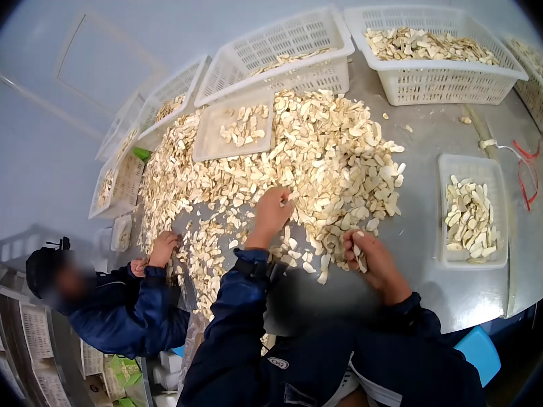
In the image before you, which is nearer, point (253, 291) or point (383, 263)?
point (383, 263)

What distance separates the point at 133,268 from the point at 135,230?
283mm

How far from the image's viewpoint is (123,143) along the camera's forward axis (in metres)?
0.906

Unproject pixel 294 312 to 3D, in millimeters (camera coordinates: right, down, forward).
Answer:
(55, 254, 437)

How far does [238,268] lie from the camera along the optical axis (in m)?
0.408

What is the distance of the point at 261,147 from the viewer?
547 millimetres

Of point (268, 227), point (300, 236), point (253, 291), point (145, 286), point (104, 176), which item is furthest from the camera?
point (104, 176)

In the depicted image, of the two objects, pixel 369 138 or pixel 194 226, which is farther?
pixel 194 226

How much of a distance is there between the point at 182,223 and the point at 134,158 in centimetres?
67.3

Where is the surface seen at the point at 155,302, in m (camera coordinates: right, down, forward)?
(-0.373, 0.320, 0.537)

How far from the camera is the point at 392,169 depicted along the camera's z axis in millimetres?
436

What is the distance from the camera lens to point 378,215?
43.0 centimetres

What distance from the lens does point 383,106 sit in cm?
50.8

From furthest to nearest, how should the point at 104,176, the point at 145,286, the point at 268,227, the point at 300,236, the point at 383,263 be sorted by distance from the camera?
the point at 104,176 > the point at 145,286 > the point at 300,236 > the point at 268,227 > the point at 383,263

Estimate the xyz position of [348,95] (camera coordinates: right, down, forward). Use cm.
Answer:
(24.9, -34.6, 57.1)

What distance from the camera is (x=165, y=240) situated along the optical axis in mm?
671

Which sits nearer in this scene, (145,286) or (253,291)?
(253,291)

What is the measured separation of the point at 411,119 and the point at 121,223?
149.9cm

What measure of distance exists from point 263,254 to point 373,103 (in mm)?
538

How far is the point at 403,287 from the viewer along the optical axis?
12.10 inches

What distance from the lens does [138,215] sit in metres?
0.974

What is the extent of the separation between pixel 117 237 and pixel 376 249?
1364 millimetres

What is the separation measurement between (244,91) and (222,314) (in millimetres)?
623
